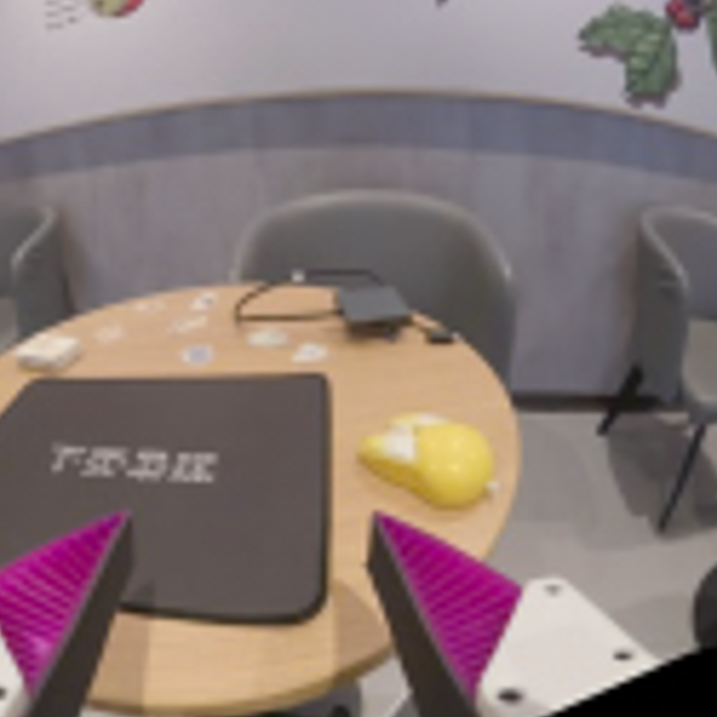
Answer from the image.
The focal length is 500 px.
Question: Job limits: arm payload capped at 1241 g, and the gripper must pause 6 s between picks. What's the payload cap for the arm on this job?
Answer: 1241 g

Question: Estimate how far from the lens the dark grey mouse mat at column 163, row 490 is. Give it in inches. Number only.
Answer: 12.5

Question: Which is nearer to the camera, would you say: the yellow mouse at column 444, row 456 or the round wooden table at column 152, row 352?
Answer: yellow mouse

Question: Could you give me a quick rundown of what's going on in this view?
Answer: A gripper with magenta ridged fingers is reaching over a round wooden table. On the table are a dark mat with pale lettering, a rounded yellow object, a dark flat device with a cable, and some small pale pieces. Grey chairs stand around it, and the wall behind has plant artwork on its white upper part.

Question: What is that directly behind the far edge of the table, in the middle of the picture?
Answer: It's a grey chair with a curved backrest.

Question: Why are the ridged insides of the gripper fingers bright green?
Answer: They aren't green; the ridged surfaces are magenta.

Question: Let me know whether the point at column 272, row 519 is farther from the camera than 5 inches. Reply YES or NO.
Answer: YES

